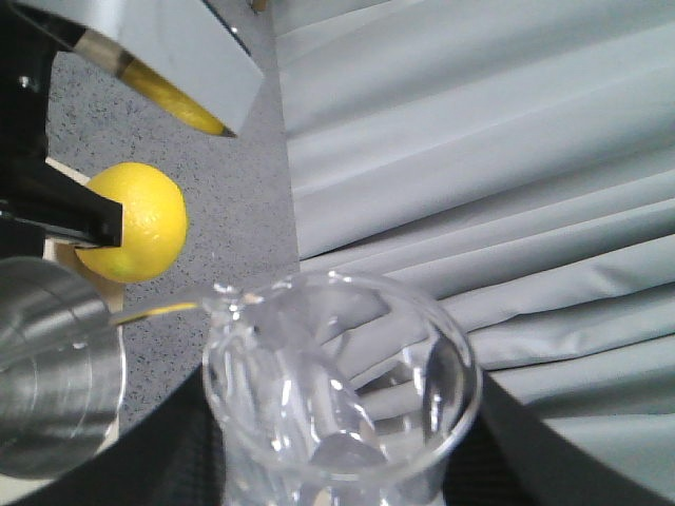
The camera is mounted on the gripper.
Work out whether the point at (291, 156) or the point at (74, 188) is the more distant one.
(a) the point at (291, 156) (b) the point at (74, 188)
(a)

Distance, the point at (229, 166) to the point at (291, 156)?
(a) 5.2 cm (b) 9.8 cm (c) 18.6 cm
(c)

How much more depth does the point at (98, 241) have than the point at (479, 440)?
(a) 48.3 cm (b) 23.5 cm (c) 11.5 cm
(c)

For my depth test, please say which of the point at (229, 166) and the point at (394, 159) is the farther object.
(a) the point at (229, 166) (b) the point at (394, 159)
(b)

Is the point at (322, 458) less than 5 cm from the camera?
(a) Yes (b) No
(b)

